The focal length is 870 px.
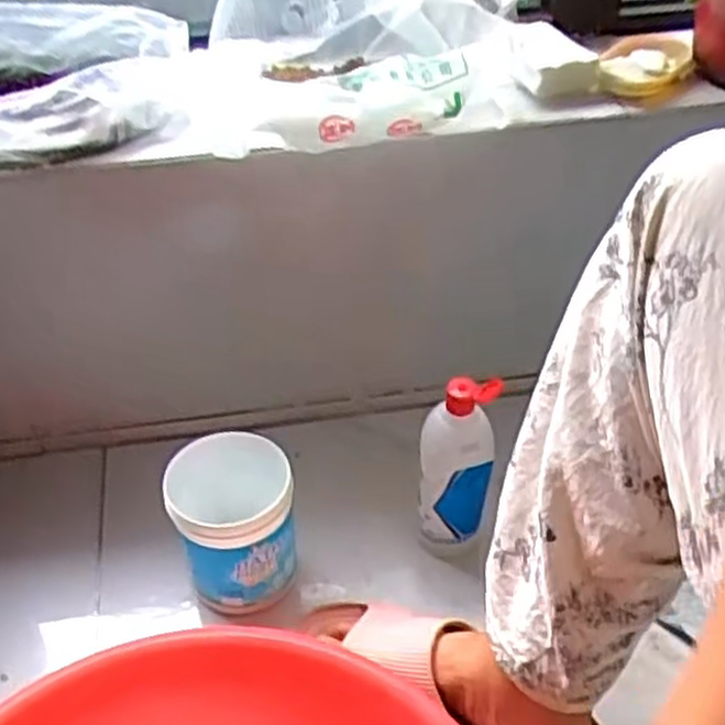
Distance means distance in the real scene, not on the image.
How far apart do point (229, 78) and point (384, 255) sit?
22.8 centimetres

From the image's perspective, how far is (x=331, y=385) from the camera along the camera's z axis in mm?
1035

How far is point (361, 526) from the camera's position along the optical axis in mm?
846

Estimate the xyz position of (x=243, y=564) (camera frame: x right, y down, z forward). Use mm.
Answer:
(-102, 173, 733)

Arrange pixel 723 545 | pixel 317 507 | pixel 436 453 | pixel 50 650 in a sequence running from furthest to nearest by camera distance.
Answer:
pixel 50 650 > pixel 317 507 > pixel 436 453 > pixel 723 545

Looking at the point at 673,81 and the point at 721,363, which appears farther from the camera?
the point at 673,81

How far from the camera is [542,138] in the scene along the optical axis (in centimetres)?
78.5

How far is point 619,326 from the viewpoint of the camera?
0.514 m

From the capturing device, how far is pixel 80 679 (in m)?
0.581

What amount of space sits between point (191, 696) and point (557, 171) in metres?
0.561

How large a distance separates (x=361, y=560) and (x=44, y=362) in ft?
1.280

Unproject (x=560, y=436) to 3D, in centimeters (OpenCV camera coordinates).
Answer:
(12.5, 4.7, 55.2)

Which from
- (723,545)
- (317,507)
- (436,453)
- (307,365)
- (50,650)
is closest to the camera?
(723,545)

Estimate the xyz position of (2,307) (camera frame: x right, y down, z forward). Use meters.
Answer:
(-0.350, -0.053, 0.852)

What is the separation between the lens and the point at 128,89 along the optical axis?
30.03 inches

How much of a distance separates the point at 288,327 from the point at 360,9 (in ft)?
1.063

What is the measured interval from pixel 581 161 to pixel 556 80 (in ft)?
0.252

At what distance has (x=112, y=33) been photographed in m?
0.826

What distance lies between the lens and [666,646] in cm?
74.6

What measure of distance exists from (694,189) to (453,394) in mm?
296

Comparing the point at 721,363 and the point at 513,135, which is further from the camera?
the point at 513,135

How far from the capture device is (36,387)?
92.1cm
